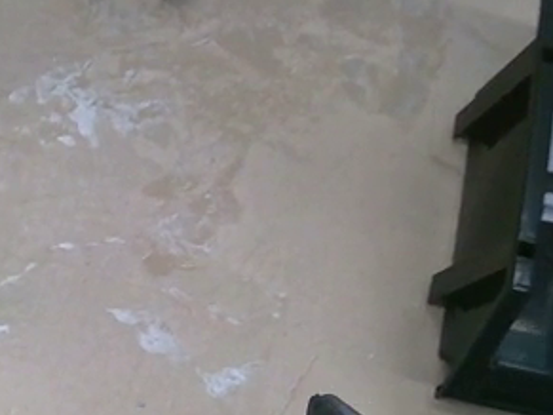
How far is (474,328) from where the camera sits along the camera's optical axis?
33.6 cm

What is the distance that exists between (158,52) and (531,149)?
183 millimetres

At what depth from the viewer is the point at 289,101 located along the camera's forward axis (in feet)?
1.282

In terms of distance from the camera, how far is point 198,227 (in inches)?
14.02

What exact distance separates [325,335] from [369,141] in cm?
10.5

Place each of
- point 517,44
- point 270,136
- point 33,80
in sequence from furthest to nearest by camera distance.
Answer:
point 517,44
point 270,136
point 33,80

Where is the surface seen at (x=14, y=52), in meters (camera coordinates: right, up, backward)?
(-0.130, 0.077, -0.361)

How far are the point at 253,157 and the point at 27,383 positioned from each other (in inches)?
6.11

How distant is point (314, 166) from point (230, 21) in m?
0.088

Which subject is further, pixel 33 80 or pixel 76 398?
pixel 33 80

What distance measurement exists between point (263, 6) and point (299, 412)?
0.692 ft

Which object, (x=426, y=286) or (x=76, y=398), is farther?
(x=426, y=286)

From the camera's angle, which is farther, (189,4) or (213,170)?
(189,4)

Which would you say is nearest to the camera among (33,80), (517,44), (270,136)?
(33,80)

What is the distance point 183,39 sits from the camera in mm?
387

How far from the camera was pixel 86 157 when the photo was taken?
1.158 feet

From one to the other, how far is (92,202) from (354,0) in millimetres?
183

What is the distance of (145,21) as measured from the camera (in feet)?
1.263

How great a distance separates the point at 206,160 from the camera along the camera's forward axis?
0.368 m

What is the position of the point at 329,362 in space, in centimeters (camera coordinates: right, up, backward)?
(2.5, -7.4, -35.1)

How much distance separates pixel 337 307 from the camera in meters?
0.361

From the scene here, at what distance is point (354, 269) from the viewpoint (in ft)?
1.213

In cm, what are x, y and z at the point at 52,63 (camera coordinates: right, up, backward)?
(-11.1, 7.1, -36.4)
